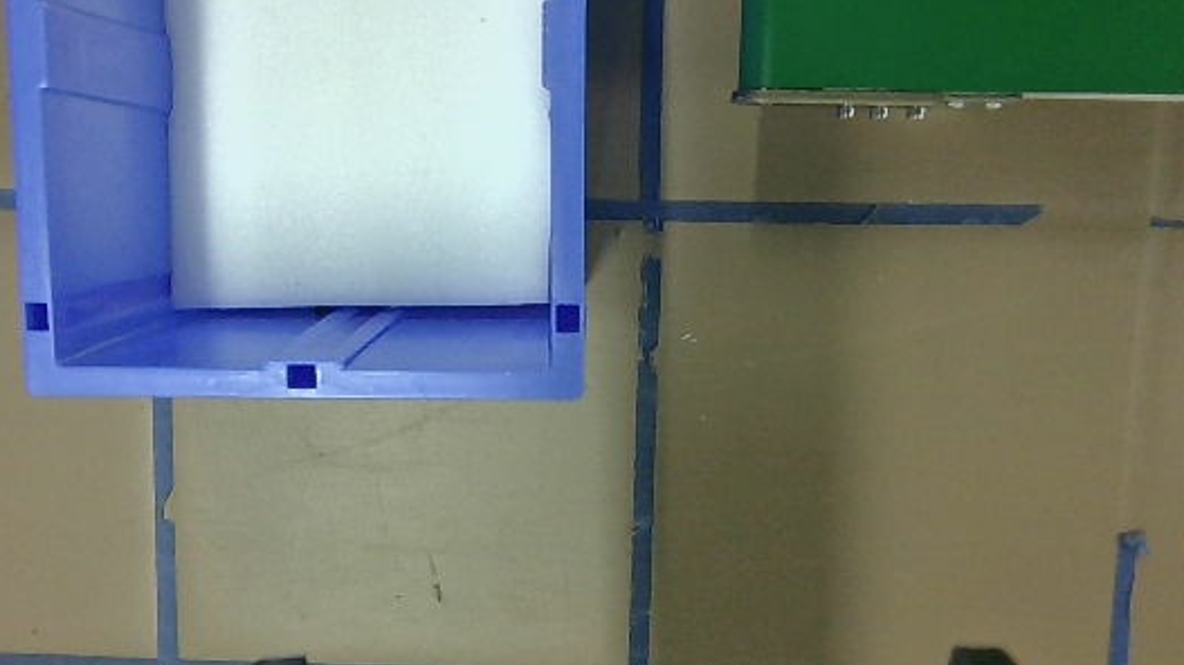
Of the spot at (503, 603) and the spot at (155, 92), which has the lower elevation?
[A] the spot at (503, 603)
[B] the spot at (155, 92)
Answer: A
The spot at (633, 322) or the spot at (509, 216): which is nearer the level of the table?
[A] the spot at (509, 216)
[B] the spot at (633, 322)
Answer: B
